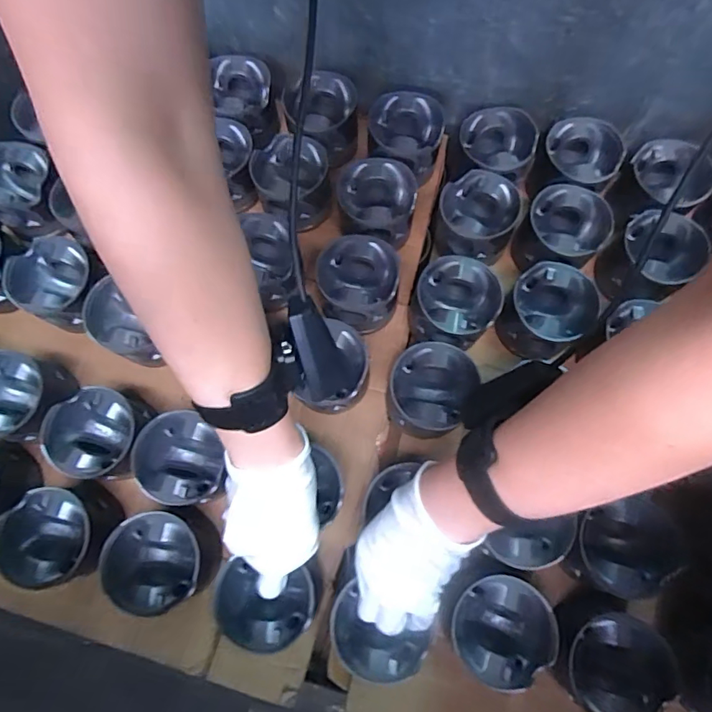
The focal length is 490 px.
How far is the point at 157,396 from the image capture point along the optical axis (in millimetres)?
560

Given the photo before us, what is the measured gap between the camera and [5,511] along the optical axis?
45.8 cm

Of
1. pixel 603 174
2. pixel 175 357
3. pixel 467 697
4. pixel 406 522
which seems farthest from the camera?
pixel 603 174

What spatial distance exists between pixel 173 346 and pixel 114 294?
0.305 metres

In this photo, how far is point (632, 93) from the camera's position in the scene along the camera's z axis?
0.533 meters

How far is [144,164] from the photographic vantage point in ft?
0.666

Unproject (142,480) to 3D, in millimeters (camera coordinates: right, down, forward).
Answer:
(-200, 117, 458)

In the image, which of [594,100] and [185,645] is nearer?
[185,645]

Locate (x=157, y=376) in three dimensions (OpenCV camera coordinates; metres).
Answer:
(-0.226, 0.023, 0.557)

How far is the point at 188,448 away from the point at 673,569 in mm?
468

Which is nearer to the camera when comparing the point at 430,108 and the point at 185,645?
the point at 185,645

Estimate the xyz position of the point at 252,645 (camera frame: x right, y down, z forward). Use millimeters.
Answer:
(-88, 246, 417)

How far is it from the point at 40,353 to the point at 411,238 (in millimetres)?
453

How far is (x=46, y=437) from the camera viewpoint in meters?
0.470

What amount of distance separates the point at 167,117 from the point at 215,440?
342 mm

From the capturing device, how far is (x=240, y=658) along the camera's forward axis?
47.6cm

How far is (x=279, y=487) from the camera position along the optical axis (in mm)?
374

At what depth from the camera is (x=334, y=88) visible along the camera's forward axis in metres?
0.596

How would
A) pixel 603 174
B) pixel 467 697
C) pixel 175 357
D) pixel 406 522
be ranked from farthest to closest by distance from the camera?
1. pixel 603 174
2. pixel 467 697
3. pixel 406 522
4. pixel 175 357

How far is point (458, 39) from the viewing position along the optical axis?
20.73 inches

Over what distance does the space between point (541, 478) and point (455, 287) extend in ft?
1.008

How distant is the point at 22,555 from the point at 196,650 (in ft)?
0.606
